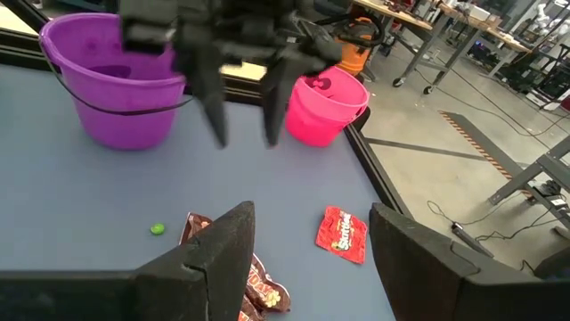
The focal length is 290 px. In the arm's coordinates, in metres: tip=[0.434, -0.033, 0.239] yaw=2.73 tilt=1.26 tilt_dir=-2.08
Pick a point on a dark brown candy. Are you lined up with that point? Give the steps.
Dark brown candy: at (265, 292)
Where the gripper would land if lowered straight down: below the picture
Gap right in the picture ≈ 0.033 m
Gap up in the picture ≈ 0.077 m
Picture right, in the arm's axes = (cos(yaw), sin(yaw)) = (cos(2.73), sin(2.73)) = (-0.916, 0.400)
Picture up, in the arm's axes = (-sin(yaw), cos(yaw)) = (-0.400, -0.916)
Move = gap right × picture right + gap up × picture up = 0.033 × (-0.916, 0.400) + 0.077 × (-0.400, -0.916) = (-0.061, -0.057) m
New position = tip + move = (0.434, -0.033) + (-0.061, -0.057) = (0.373, -0.090) m
Distance to move = √((-0.061)² + (-0.057)²) = 0.083 m
Lined up (within 0.02 m)? 0.083 ≥ 0.02, so no
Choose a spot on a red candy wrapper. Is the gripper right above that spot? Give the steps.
Red candy wrapper: at (341, 236)
Where the gripper would land if lowered straight down: below the picture
Gap right in the picture ≈ 0.143 m
Gap up in the picture ≈ 0.182 m
Picture right, in the arm's axes = (cos(yaw), sin(yaw)) = (cos(2.73), sin(2.73)) = (-0.916, 0.400)
Picture up, in the arm's axes = (-sin(yaw), cos(yaw)) = (-0.400, -0.916)
Move = gap right × picture right + gap up × picture up = 0.143 × (-0.916, 0.400) + 0.182 × (-0.400, -0.916) = (-0.204, -0.110) m
New position = tip + move = (0.434, -0.033) + (-0.204, -0.110) = (0.230, -0.143) m
Distance to move = √((-0.204)² + (-0.110)²) = 0.232 m
Lined up (within 0.02 m)? 0.232 ≥ 0.02, so no
